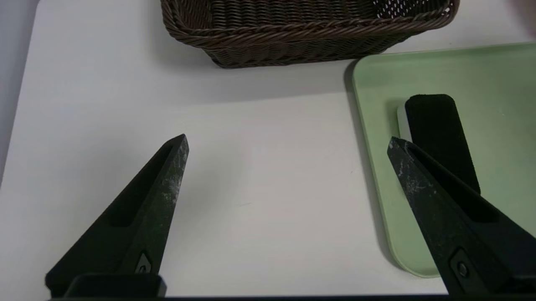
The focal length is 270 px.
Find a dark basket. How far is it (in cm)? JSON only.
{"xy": [293, 29], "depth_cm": 25.9}
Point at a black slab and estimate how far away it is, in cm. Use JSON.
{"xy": [435, 129], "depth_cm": 29.7}
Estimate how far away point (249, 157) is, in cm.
31.9
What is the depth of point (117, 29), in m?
0.379
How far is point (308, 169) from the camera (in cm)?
31.5
